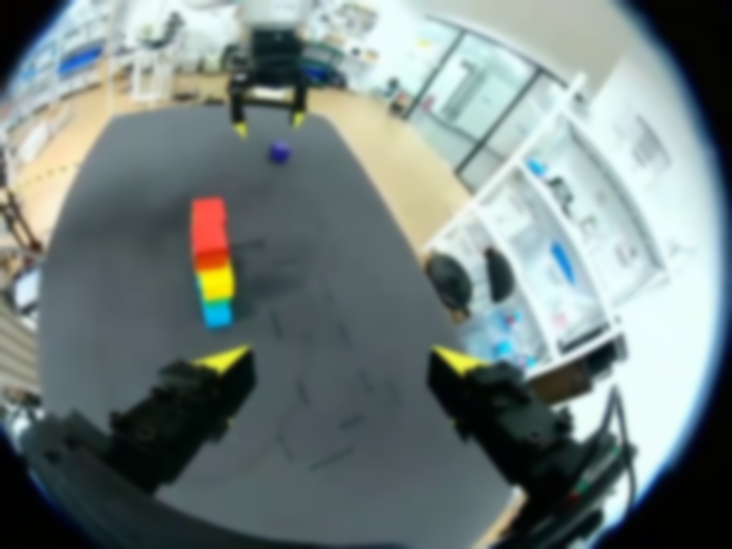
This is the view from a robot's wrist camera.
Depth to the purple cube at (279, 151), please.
0.431 m

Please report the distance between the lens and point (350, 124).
2.383 m

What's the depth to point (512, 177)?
1.320 m

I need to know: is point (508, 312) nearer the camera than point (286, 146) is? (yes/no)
no

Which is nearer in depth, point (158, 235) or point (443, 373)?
point (443, 373)

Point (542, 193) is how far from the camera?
0.941 m

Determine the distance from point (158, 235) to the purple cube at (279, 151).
0.284 m

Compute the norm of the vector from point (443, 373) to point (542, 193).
1.364 m

